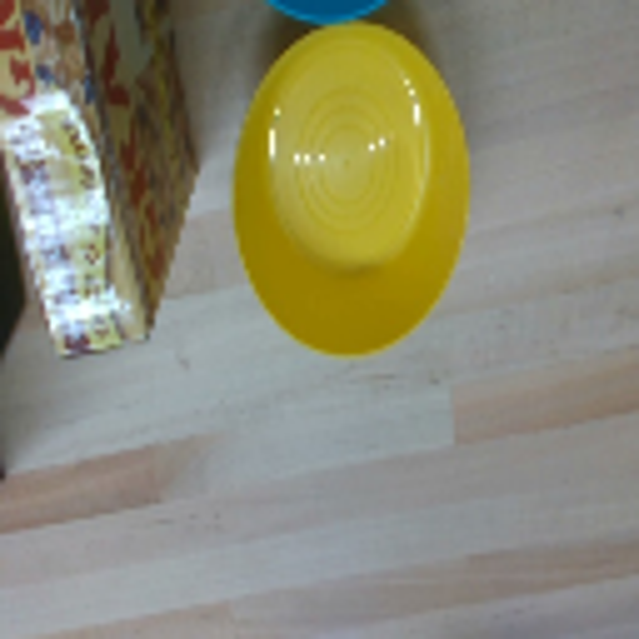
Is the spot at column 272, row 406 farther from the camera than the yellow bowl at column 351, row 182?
yes
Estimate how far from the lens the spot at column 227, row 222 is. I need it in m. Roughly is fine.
I'd estimate 0.34 meters.
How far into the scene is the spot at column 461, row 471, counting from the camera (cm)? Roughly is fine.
It's about 41 centimeters away.
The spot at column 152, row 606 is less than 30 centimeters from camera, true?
no
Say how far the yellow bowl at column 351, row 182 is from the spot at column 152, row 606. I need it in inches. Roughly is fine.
Just about 11 inches.
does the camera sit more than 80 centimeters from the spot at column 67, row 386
no
